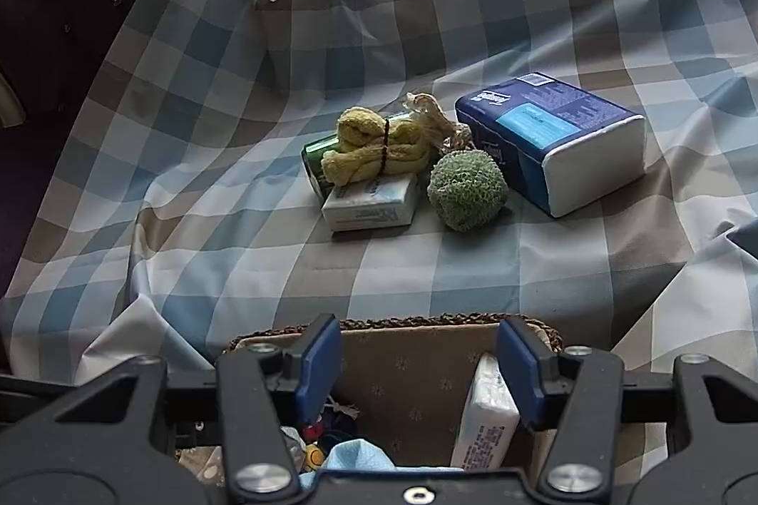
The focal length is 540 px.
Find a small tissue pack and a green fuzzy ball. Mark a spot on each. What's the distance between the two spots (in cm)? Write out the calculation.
Small tissue pack: pixel (369, 204), depth ≈ 43.8 cm
Green fuzzy ball: pixel (468, 190), depth ≈ 39.3 cm
Offset in the image plane ≈ 7.8 cm
Depth offset = 43.8 − 39.3 = 4.5 cm
Straight-line distance = √(offset in the image plane² + depth offset²) = √(7.8² + 4.5²) = 9.0 cm
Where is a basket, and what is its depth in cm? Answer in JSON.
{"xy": [408, 329], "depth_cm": 33.1}
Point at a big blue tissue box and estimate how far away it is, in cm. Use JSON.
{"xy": [551, 140], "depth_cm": 38.6}
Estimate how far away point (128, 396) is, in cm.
7.8
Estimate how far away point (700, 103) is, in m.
0.489
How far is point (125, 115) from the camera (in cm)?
69.5
